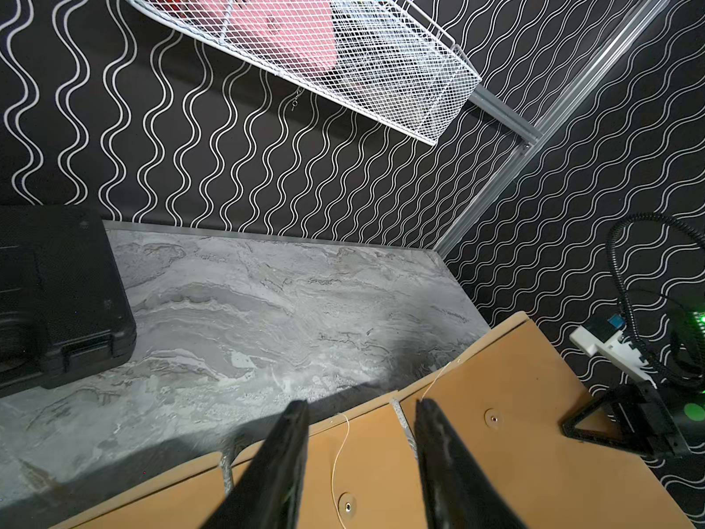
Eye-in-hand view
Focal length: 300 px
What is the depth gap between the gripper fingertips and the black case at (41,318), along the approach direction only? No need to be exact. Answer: 15 cm
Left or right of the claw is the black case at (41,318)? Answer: Left
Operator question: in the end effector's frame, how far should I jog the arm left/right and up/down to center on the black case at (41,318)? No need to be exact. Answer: 29 cm left and 8 cm down
